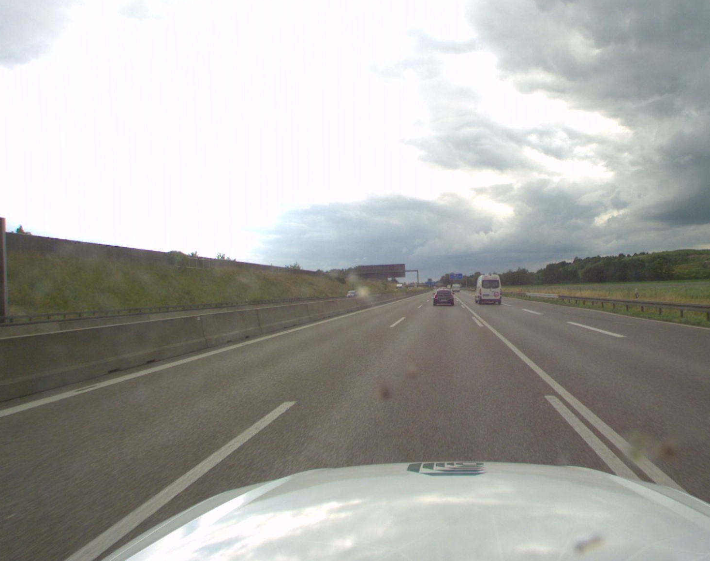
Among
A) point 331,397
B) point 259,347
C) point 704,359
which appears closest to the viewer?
point 331,397

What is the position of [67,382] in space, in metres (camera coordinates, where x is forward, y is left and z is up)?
(8.96, 4.70, -1.70)

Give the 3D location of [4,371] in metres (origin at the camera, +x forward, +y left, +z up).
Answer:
(7.98, 5.01, -1.32)

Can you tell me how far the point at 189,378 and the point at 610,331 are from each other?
13124 mm

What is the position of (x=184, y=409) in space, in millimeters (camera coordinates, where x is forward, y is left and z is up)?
(6841, 2191, -1722)

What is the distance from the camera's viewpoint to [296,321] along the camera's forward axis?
2103cm

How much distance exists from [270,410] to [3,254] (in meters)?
34.1

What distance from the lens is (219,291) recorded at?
240 ft

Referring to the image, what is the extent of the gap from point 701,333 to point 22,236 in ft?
179

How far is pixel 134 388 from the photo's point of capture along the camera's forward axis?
8579 mm

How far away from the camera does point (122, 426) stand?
20.3 ft

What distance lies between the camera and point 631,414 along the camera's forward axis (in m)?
5.18

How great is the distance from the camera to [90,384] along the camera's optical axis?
361 inches

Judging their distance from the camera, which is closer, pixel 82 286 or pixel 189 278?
pixel 82 286

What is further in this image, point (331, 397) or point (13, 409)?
point (13, 409)

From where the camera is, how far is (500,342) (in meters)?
13.0

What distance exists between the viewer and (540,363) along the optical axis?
353 inches

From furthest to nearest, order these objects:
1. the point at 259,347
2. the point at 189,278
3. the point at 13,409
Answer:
the point at 189,278
the point at 259,347
the point at 13,409

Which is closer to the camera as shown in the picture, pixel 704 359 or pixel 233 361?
pixel 704 359

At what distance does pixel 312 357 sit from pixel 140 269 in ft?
188

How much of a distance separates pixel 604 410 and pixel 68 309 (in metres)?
45.7

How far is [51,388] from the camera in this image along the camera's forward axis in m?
8.63

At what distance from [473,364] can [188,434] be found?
5.50 m
